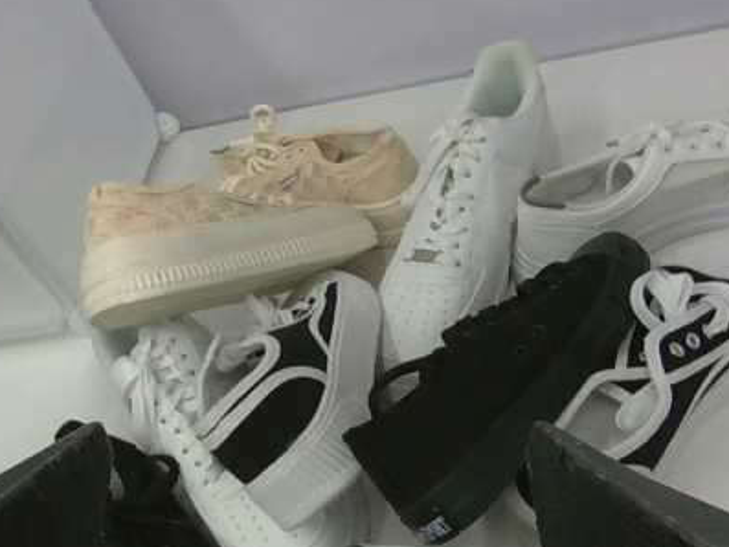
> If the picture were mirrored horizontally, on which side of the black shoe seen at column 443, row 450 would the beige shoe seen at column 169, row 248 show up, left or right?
Right
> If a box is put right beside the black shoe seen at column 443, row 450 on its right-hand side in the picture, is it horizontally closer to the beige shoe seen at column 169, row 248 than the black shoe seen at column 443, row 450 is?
No
